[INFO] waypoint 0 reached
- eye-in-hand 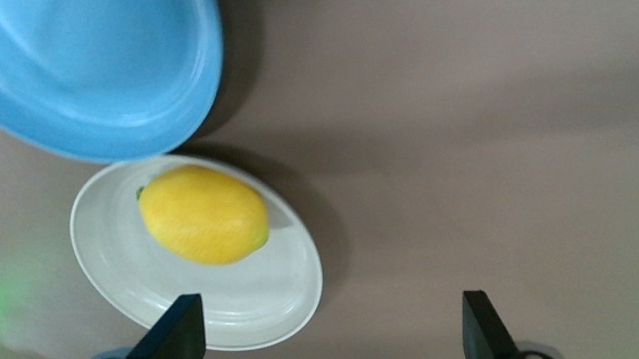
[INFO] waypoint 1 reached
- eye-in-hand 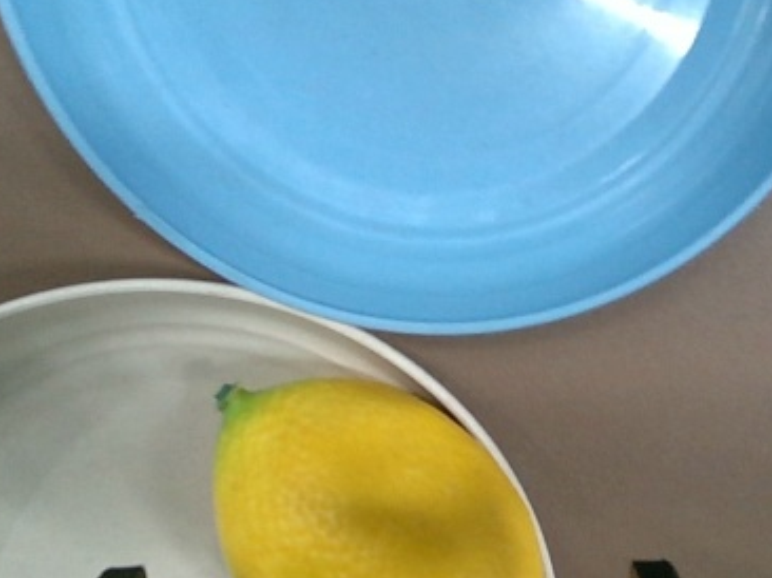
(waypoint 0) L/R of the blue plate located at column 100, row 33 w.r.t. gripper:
left
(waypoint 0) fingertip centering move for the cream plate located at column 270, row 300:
left by 7cm, down by 11cm
